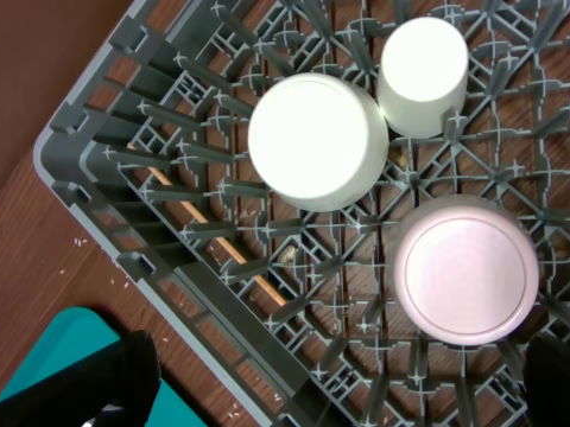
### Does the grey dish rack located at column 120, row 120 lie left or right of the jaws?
left

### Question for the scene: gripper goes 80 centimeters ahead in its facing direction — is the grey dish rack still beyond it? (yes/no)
no

